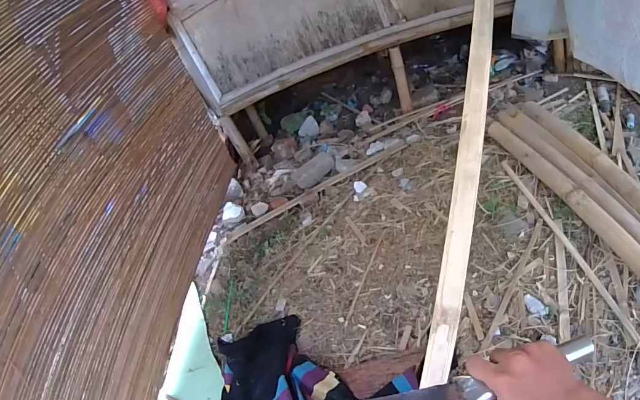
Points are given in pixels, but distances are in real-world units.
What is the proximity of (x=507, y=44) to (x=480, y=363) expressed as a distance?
2523 mm

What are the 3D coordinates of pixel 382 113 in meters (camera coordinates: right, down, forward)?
(0.368, -0.534, 2.266)

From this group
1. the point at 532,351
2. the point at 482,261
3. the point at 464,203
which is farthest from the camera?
the point at 482,261

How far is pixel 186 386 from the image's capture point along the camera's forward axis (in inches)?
48.84

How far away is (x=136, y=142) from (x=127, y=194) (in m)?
0.230

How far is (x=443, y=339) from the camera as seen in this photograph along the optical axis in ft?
1.117

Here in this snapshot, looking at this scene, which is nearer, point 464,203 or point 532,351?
point 532,351

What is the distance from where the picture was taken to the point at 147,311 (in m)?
1.317

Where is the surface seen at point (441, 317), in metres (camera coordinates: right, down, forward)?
(0.119, 0.115, 0.345)

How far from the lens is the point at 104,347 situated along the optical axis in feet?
3.591

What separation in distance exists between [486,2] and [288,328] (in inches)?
43.86

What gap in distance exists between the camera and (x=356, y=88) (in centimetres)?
280.4

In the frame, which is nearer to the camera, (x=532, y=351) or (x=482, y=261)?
(x=532, y=351)

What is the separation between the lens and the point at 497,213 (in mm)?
1199

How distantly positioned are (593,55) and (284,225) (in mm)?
1419

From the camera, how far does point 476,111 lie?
1.329 ft

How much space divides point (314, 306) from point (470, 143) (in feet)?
3.326

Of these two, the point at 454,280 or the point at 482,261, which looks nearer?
the point at 454,280

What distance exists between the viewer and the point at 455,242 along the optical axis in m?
0.366

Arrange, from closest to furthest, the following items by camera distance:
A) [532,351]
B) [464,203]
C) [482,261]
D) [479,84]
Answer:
[532,351] < [464,203] < [479,84] < [482,261]

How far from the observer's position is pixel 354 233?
57.86 inches

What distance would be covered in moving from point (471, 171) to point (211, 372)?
1215 mm

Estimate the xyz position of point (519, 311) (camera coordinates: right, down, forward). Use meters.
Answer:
(0.558, 0.311, 0.926)
